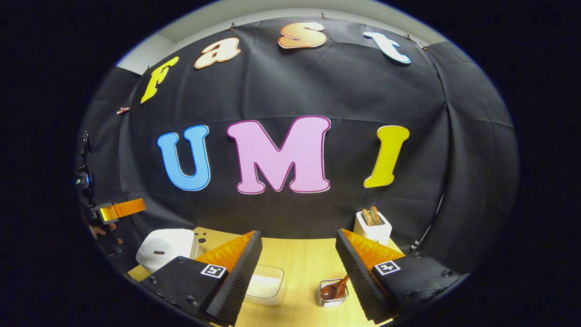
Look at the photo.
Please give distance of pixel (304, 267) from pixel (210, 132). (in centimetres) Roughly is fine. About 72 cm
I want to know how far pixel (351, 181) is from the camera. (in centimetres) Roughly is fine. About 56 cm
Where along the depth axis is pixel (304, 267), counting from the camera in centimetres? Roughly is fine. About 47 cm
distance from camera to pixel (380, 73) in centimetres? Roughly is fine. About 41 cm
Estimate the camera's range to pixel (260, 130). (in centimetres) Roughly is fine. About 50 cm
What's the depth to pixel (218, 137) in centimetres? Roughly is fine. About 52 cm
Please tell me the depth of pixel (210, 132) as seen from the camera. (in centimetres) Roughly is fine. About 52 cm
